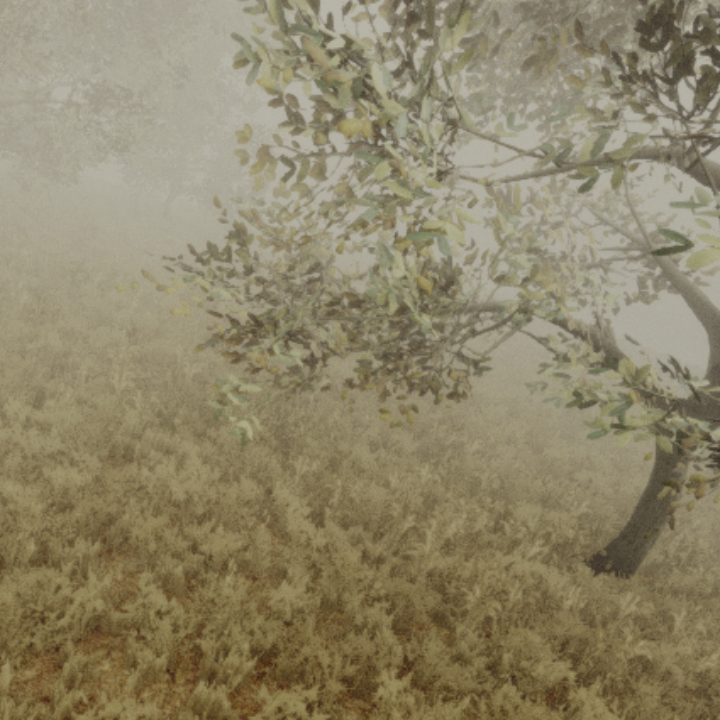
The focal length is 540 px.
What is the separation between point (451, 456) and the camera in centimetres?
893

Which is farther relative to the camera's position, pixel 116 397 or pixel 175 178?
pixel 175 178

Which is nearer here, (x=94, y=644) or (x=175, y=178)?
(x=94, y=644)

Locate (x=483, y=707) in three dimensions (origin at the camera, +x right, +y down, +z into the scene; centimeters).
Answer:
(98, 280, 424)

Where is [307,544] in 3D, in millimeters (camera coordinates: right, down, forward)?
(-637, 2198, 6171)

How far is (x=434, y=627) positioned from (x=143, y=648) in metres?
2.89

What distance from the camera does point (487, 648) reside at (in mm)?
5768

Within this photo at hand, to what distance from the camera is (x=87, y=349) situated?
347 inches

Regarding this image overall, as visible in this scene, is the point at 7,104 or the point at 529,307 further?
the point at 7,104

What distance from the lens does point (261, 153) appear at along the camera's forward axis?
14.9ft

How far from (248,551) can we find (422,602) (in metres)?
1.83

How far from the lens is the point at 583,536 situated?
805 cm

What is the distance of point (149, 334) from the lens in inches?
420

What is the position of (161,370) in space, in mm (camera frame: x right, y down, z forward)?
(-3580, 212, 9367)

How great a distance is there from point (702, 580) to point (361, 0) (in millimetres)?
7836

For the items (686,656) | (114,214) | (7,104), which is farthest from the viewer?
(114,214)

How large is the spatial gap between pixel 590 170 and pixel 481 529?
451 cm

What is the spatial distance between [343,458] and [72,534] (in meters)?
4.33

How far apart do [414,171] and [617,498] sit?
366 inches

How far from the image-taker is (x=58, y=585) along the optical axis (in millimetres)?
4027

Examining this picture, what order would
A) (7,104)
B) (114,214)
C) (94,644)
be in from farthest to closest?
(114,214) → (7,104) → (94,644)

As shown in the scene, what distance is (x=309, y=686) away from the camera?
4.11m

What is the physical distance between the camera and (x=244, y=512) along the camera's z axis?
19.0 feet
